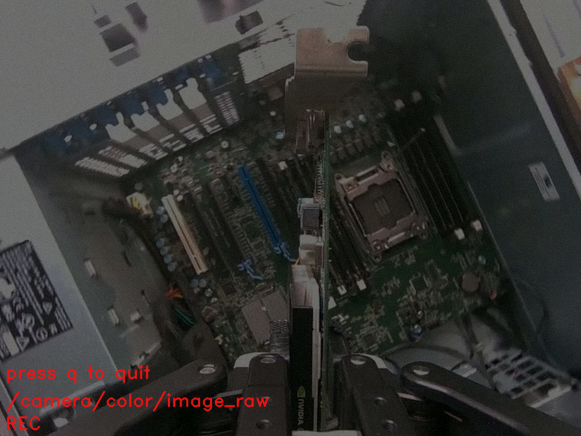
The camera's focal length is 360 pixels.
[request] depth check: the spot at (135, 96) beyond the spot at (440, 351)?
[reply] no
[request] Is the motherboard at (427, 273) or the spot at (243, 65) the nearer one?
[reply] Closer: the spot at (243, 65)
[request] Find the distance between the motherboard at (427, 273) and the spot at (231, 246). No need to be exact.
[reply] Approximately 21 cm.
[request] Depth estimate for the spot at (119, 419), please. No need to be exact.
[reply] The spot at (119, 419) sits about 8 cm away.
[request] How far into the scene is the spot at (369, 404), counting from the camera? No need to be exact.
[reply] Depth: 8 cm.
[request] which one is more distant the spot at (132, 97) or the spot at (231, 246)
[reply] The spot at (231, 246) is further away.
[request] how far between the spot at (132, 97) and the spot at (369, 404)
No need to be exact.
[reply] They're about 25 cm apart.
